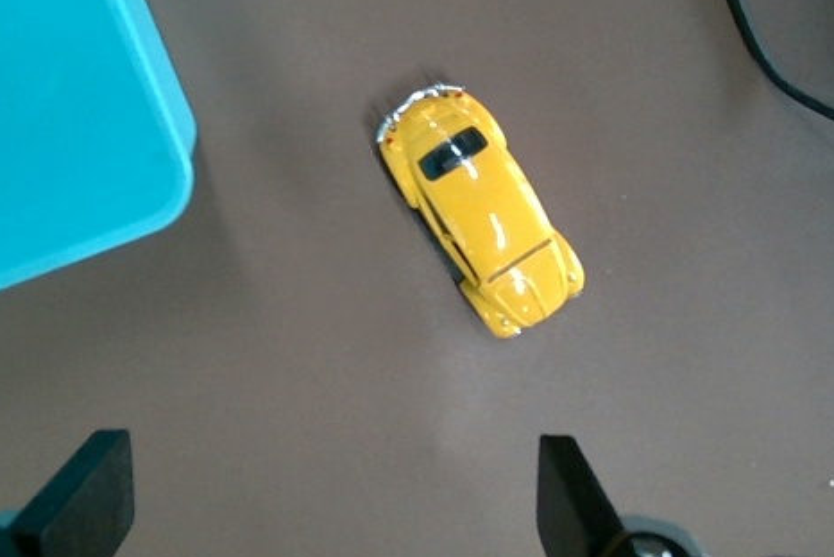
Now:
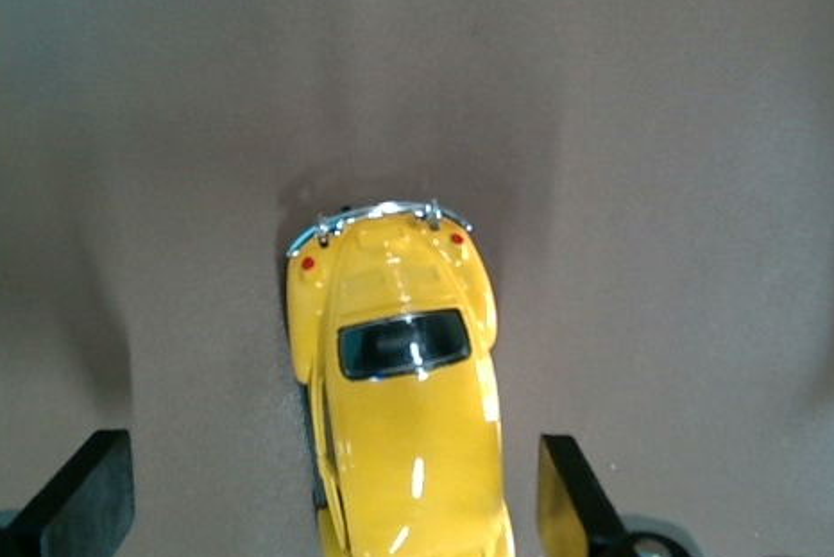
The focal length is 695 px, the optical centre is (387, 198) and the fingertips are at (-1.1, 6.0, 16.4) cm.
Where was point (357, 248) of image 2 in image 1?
[409, 122]
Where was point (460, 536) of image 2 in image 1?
[534, 246]
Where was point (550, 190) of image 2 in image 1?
[502, 50]
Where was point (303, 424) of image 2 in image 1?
[427, 233]
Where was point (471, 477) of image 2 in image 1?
[521, 209]
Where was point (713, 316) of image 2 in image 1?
[638, 79]
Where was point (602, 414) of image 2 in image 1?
[600, 167]
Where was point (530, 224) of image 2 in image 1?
[502, 75]
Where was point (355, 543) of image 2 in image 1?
[479, 272]
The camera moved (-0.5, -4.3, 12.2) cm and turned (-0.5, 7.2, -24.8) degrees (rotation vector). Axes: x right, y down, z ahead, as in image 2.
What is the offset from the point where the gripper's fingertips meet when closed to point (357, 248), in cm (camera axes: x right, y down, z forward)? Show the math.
In image 1: (409, 122)
Lens distortion: small
Without the rotation = (409, 122) rotated by (0.5, -7.2, 24.8) degrees = (355, 114)
Parallax in y = 114 - 248 = -134 px
Pixels from centre = 114 - 198 = -84 px
Depth = (focal length * move down - pixels from centre * move ahead) / parallax = (695 * (-4.3) - (-84) * 12.2) / (-134) = (-2988.5 - (-1024.8)) / (-134) = -1963.7 / (-134) = 14.7 cm
Right of the camera = (x - centre x) * depth / focal length = (357 - 387) * 14.7 / 695 = -0.6 cm
Down from the camera = (y - centre y) * depth / focal length = (248 - 198) * 14.7 / 695 = 1.1 cm
From the fingertips = (right, down, depth) - fingertips = (-0.6, 1.1, 14.7) - (-1.1, 6.0, 16.4) = (0.5, -4.9, -1.7) cm
Between the fingers? no
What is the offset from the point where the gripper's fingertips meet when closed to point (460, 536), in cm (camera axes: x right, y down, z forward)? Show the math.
In image 1: (534, 246)
Lens distortion: small
Without the rotation = (534, 246) rotated by (0.5, -7.2, 24.8) degrees = (416, 277)
Parallax in y = 277 - 536 = -259 px
Pixels from centre = 277 - 198 = 79 px
Depth = (focal length * move down - pixels from centre * move ahead) / parallax = (695 * (-4.3) - 79 * 12.2) / (-259) = (-2988.5 - 963.8) / (-259) = -3952.3 / (-259) = 15.3 cm
Right of the camera = (x - centre x) * depth / focal length = (460 - 387) * 15.3 / 695 = 1.6 cm
Down from the camera = (y - centre y) * depth / focal length = (536 - 198) * 15.3 / 695 = 7.4 cm
From the fingertips = (right, down, depth) - fingertips = (1.6, 7.4, 15.3) - (-1.1, 6.0, 16.4) = (2.7, 1.4, -1.1) cm
Between the fingers? maybe
